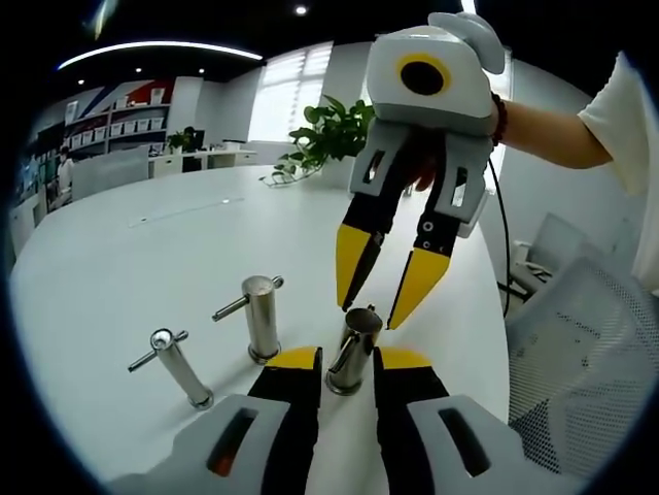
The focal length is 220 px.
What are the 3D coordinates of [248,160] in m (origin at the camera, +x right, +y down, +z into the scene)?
(-1.470, -1.387, 2.898)

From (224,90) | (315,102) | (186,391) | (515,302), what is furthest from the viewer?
(224,90)

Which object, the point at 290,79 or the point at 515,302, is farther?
the point at 290,79

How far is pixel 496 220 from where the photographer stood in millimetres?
1848

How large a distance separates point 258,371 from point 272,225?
279 mm

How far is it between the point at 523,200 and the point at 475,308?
2221mm

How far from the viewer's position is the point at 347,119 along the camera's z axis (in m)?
0.719

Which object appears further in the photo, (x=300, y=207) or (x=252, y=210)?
(x=300, y=207)

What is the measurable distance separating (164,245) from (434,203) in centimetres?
33.1

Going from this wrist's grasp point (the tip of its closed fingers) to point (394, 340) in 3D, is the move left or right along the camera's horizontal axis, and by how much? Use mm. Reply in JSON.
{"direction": "right", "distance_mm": 41}

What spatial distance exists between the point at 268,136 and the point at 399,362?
13.563ft

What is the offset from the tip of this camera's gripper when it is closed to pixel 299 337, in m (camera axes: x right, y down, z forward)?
(-0.040, 0.011, 0.048)

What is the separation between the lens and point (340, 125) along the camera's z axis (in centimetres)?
69.0

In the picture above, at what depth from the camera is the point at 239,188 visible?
582 millimetres

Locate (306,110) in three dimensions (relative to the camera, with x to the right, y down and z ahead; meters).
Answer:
(-0.150, -0.545, 0.713)

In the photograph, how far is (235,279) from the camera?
0.211 m

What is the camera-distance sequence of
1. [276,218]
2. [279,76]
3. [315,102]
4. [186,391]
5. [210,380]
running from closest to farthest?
[186,391] < [210,380] < [276,218] < [315,102] < [279,76]

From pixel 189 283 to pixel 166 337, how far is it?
0.147m

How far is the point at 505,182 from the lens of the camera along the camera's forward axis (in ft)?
5.550

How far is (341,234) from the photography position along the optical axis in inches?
5.11

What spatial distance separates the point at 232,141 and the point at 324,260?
13.298ft

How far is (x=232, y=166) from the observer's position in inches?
110.57

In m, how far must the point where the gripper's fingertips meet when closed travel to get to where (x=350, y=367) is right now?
0.009

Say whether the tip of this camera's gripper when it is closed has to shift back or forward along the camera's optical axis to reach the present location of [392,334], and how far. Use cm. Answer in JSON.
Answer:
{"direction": "forward", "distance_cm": 6.9}

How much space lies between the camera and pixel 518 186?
1612 millimetres

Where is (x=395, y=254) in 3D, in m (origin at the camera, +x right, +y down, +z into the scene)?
(0.083, 0.005, 0.346)

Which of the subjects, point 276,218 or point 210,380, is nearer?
point 210,380
